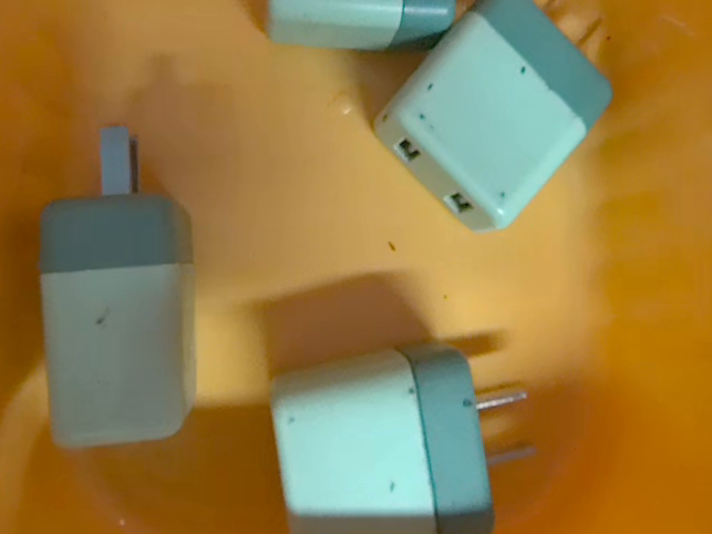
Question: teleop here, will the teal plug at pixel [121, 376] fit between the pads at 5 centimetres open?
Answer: Yes

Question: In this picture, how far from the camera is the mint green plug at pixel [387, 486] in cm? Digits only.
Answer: 16.4

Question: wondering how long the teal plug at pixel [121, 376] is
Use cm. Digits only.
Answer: 6.7

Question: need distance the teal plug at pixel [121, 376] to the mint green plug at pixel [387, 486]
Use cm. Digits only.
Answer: 6.2

